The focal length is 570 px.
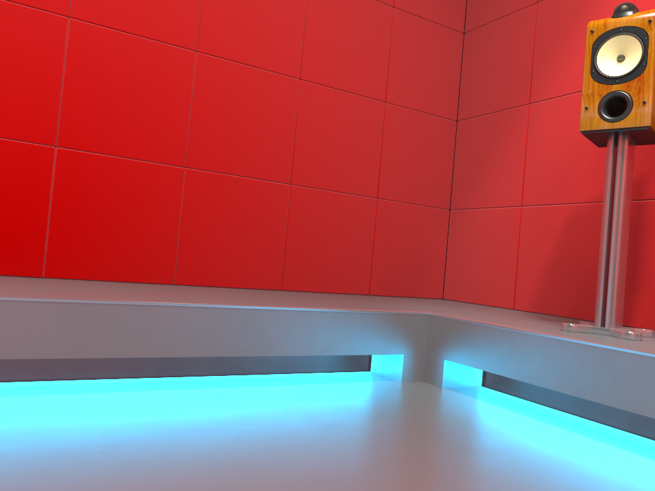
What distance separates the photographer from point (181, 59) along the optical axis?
2.39 metres

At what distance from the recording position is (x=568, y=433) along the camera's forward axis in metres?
1.53

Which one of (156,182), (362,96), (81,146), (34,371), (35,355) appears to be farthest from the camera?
(362,96)

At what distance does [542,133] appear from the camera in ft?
8.75

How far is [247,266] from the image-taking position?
2.56m

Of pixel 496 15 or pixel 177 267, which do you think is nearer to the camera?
pixel 177 267

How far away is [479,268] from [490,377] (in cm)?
98

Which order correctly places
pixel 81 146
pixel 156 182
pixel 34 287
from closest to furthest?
pixel 34 287, pixel 81 146, pixel 156 182

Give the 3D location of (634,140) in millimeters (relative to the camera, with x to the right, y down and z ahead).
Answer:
(1009, -343, 1862)

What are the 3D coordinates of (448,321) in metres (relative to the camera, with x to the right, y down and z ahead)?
(0.42, 0.26, 1.97)

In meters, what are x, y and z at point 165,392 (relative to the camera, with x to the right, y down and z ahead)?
(-0.46, 0.41, 1.59)

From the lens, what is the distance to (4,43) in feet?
6.76

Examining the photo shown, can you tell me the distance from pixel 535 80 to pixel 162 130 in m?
1.76

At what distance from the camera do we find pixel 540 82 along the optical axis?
2707 millimetres

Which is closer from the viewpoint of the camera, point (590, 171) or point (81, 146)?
point (81, 146)

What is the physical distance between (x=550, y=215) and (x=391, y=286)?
858mm

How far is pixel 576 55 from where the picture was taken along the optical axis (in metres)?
2.55

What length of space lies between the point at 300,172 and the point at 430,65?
101cm

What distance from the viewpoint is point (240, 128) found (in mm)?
2527

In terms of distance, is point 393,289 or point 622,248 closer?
point 622,248

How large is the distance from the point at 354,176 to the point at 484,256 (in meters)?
0.79

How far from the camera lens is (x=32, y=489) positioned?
91cm

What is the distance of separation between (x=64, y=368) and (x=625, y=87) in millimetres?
1882
